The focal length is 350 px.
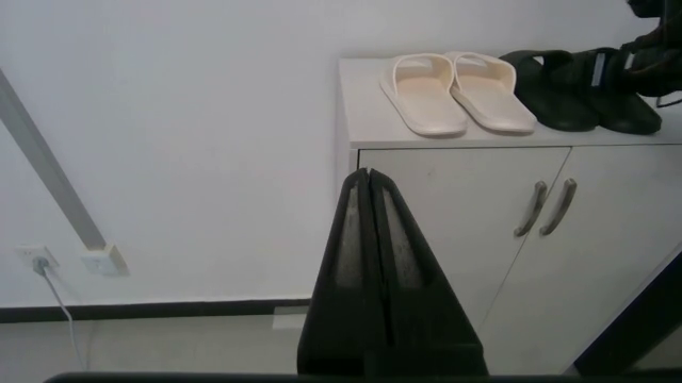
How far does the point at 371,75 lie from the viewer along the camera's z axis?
0.465 meters

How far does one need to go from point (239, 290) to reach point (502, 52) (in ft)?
2.433

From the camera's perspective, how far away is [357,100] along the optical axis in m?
0.395

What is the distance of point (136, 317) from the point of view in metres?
0.869

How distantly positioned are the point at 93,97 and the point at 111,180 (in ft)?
0.517

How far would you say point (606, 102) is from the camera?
37.3 cm

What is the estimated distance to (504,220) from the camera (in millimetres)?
407

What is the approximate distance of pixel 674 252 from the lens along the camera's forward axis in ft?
1.524

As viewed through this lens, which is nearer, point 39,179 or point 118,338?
point 39,179

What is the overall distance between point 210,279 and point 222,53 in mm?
520

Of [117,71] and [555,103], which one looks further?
[117,71]

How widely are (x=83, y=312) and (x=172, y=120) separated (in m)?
0.611

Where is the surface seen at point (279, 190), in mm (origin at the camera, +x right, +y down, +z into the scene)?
(-113, -10, 663)

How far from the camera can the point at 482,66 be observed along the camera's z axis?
0.400m

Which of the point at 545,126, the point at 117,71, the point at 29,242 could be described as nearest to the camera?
the point at 545,126

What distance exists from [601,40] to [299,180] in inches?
21.55

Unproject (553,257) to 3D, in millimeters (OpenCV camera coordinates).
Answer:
(287, 83, 460)

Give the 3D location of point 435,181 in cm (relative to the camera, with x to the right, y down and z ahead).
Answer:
(9.9, -1.5, 35.7)

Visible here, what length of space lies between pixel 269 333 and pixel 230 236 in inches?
11.68

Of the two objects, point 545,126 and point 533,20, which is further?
point 533,20

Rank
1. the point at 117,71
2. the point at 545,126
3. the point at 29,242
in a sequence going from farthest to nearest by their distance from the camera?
the point at 29,242
the point at 117,71
the point at 545,126

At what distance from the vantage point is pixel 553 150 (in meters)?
0.349

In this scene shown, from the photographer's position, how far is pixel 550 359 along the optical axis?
66.8cm
